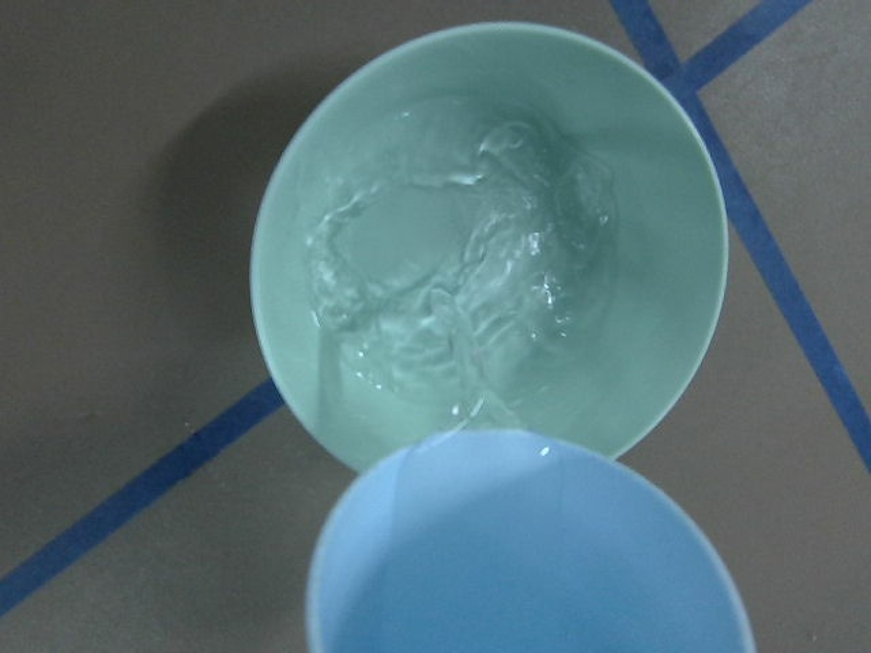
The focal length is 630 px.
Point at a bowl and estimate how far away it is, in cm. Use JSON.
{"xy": [487, 250], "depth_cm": 19.0}
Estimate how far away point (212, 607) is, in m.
0.210
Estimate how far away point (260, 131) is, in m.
0.175
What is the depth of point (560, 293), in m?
0.195
